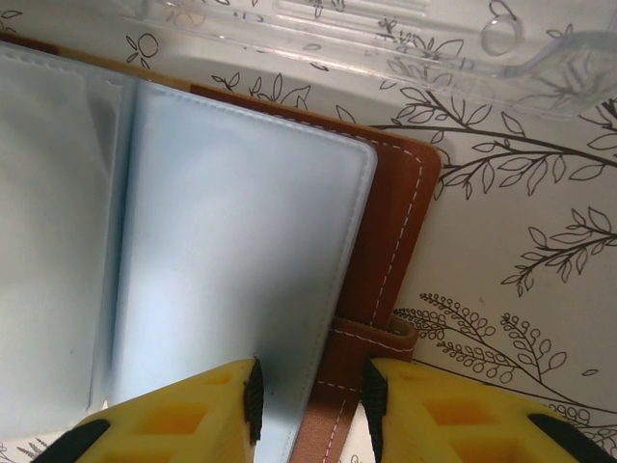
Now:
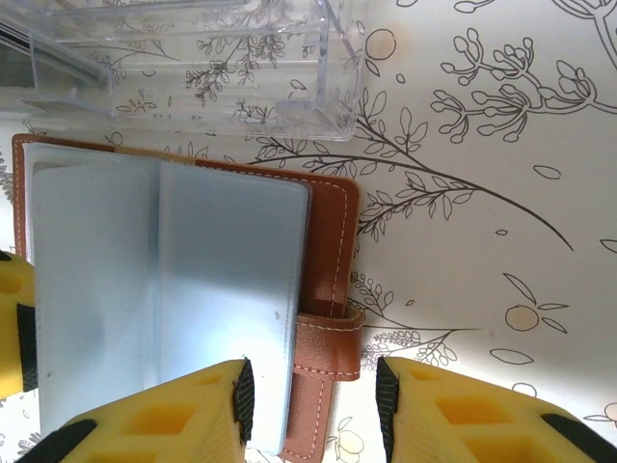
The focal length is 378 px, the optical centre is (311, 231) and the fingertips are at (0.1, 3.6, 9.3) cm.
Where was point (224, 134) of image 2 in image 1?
[344, 70]
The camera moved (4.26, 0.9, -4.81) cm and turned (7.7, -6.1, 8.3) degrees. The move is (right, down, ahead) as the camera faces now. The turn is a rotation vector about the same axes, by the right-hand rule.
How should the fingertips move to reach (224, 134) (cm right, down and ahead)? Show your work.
In image 1: (344, 70)
Lens distortion: small
Without the rotation = (344, 70) rotated by (-7.7, 6.1, -8.3) degrees = (363, 120)
Parallax in x = 363 - 224 = 139 px
Pixels from centre = 363 - 311 = 52 px
Depth = (focal length * move right - pixels from centre * move ahead) / parallax = (378 * 4.26 - 52 * (-4.81)) / 139 = (1610.28 - (-250.12)) / 139 = 1860.4 / 139 = 13.4 cm
Right of the camera = (x - centre x) * depth / focal length = (224 - 311) * 13.4 / 378 = -3.1 cm
Down from the camera = (y - centre y) * depth / focal length = (134 - 231) * 13.4 / 378 = -3.4 cm
Offset = (right, down, depth) - fingertips = (-3.1, -3.4, 13.4) - (0.1, 3.6, 9.3) = (-3.2, -7.0, 4.1) cm
Between the fingers? no
